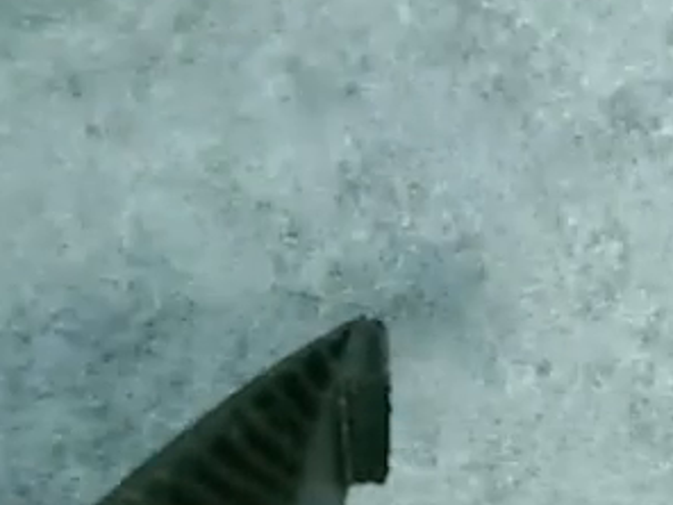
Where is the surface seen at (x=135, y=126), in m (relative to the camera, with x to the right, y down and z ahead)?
(-0.029, -0.019, 0.154)

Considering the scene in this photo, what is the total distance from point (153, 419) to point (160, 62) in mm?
53

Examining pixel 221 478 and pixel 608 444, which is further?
pixel 608 444

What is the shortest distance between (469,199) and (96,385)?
0.062 m

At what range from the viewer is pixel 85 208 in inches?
6.12

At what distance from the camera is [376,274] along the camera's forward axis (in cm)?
16.0

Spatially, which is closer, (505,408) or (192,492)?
(192,492)

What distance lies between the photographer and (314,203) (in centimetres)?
15.7

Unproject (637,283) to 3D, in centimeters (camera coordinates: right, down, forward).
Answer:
(4.8, 0.5, 16.2)

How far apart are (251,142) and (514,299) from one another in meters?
0.048

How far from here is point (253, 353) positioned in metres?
0.160

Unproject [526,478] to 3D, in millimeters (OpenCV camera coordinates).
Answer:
(30, 36, 167)

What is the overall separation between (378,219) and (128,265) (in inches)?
1.46

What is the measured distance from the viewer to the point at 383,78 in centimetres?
15.4

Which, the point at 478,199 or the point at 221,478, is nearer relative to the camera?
the point at 221,478

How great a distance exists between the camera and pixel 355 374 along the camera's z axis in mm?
114

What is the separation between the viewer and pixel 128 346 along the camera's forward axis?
6.27 inches

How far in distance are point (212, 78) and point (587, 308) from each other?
6.9 cm

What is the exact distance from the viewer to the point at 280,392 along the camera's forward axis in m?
0.112

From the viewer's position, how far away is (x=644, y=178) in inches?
6.27
